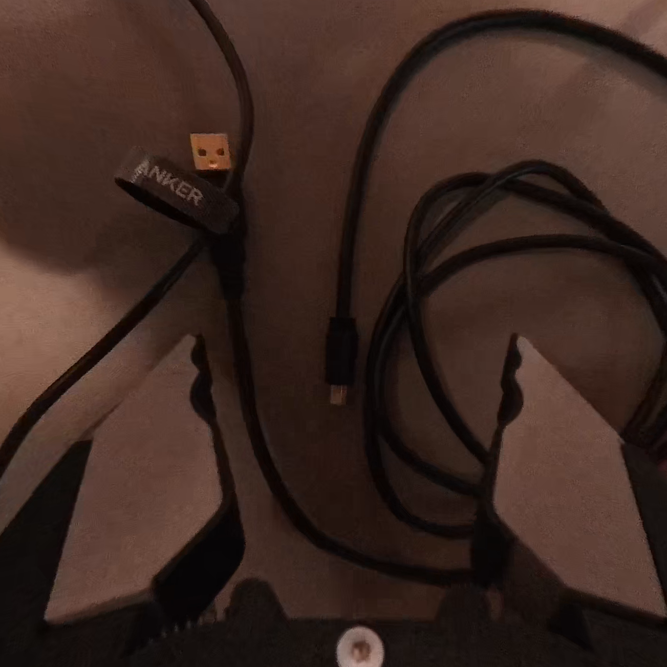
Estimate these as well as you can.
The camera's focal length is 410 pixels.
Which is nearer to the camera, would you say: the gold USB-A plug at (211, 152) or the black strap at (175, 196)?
The black strap.
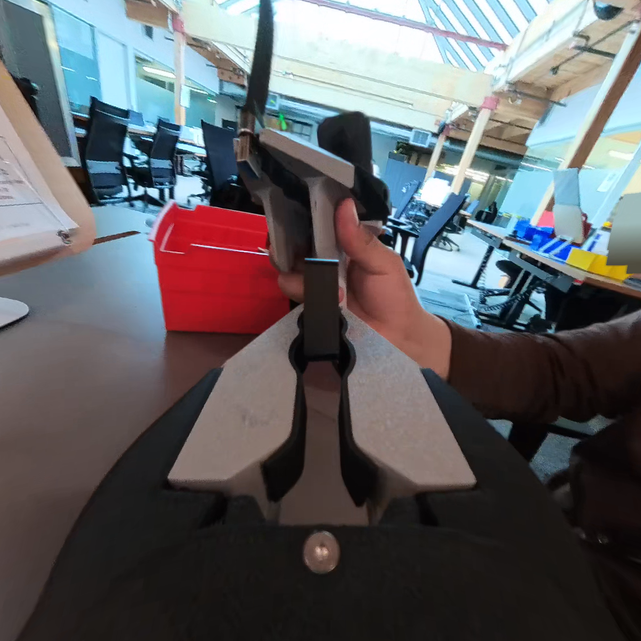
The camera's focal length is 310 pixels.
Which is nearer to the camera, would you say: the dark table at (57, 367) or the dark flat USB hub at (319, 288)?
The dark flat USB hub.
